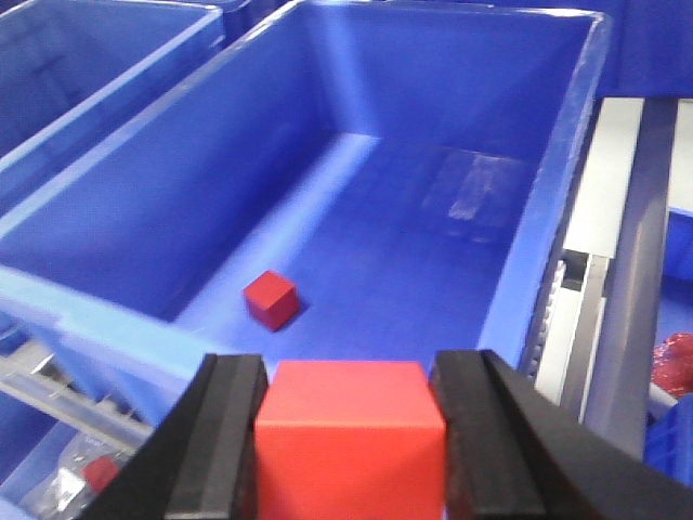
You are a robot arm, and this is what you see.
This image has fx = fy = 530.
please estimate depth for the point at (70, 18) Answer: The camera is 749 millimetres from the point at (70, 18).
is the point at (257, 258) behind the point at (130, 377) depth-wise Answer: yes
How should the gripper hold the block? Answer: Close the jaws evenly on two opposite sides and grip it firmly enough that it doesn't slip.
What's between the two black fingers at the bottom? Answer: A red block.
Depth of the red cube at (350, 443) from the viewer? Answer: Roughly 95 millimetres from the viewpoint.
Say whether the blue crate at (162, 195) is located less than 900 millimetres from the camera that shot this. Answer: yes
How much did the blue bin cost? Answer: Can't tell from the photo.
